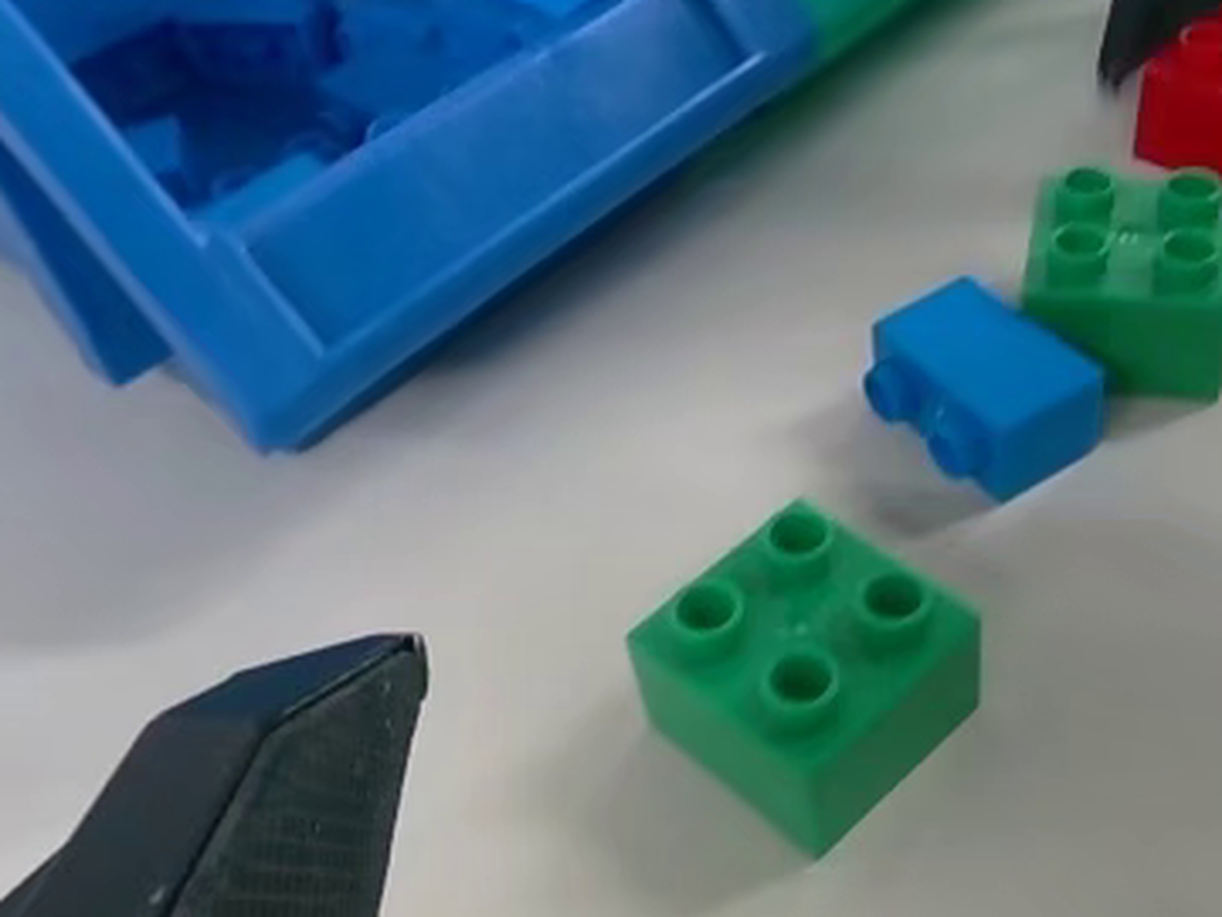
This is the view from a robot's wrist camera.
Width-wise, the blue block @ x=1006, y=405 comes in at 3.6 cm.
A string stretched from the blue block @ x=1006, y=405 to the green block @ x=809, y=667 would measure 5.8 cm.
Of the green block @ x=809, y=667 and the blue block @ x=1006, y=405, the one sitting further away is the blue block.
